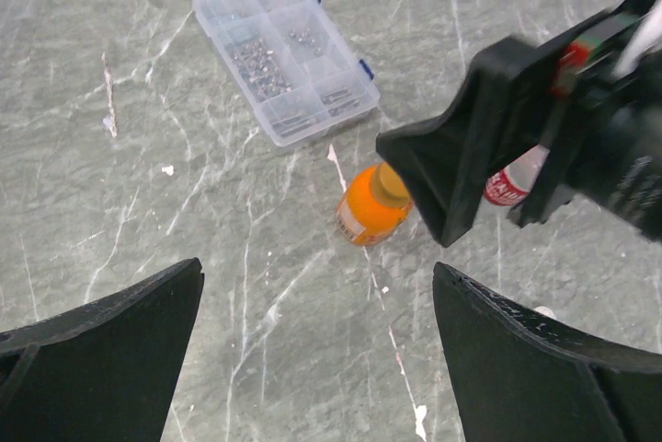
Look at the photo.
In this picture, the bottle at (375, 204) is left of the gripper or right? Right.
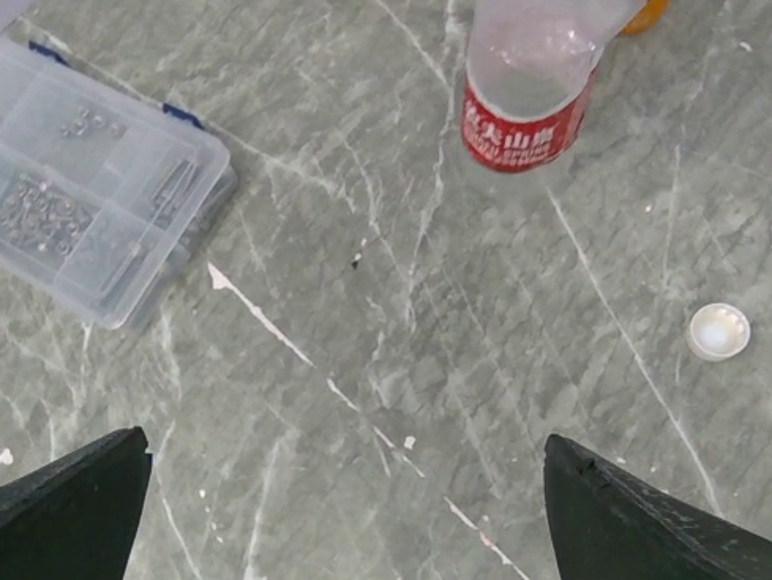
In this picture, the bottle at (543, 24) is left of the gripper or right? Right.
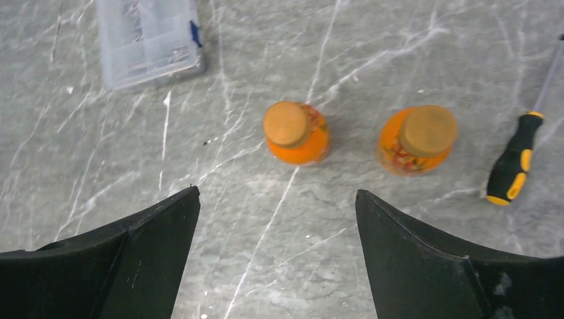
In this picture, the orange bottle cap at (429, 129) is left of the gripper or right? Right.
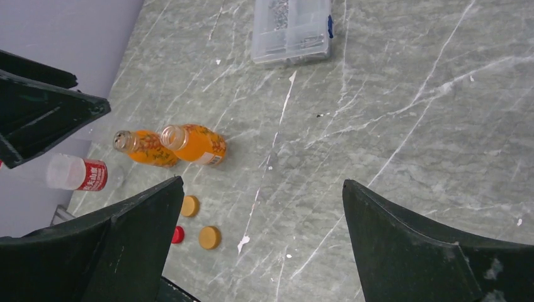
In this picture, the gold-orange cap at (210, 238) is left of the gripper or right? Left.
